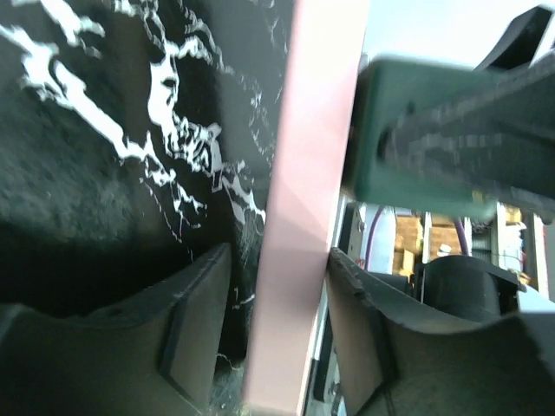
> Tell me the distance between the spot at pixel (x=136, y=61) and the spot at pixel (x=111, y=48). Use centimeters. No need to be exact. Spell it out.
One centimetre.
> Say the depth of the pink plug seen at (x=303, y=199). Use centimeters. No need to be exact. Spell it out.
Twelve centimetres.
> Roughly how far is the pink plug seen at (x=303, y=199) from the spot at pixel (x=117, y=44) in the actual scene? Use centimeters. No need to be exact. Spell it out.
Seven centimetres.
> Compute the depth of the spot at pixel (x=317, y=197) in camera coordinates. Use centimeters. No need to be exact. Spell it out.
Twelve centimetres.
